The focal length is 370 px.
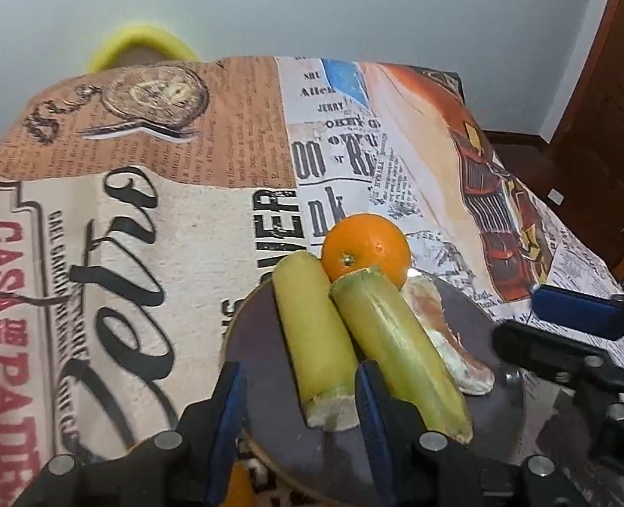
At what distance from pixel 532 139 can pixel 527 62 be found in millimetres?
563

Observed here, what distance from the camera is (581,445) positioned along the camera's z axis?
7.60 inches

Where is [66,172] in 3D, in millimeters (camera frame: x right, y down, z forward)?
(-226, -79, 280)

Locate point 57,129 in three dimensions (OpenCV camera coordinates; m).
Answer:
(-0.258, -0.132, 0.295)

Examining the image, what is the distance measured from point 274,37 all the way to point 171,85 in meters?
0.843

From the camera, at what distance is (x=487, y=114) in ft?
5.343

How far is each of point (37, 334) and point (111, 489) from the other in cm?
20.8

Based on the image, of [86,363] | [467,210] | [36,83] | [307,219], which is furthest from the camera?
[36,83]

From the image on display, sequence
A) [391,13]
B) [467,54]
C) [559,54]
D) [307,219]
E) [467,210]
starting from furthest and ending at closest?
1. [559,54]
2. [467,54]
3. [391,13]
4. [467,210]
5. [307,219]

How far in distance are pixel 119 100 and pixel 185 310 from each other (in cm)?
25.8

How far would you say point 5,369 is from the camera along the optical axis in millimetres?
164

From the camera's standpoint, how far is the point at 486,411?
0.197 m

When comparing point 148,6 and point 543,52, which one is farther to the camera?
point 543,52

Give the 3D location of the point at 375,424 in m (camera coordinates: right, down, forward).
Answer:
(0.016, 0.043, 0.084)

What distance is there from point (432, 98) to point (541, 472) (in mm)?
473

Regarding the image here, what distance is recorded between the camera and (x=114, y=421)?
0.558 feet

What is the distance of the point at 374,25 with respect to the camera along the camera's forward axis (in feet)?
3.691

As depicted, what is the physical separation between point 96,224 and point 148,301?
83 mm

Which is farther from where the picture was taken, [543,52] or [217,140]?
[543,52]

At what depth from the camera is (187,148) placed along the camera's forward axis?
1.114 ft

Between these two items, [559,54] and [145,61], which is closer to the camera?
[145,61]

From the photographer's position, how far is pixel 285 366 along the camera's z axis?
0.211 m

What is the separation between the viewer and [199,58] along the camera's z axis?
1022 mm
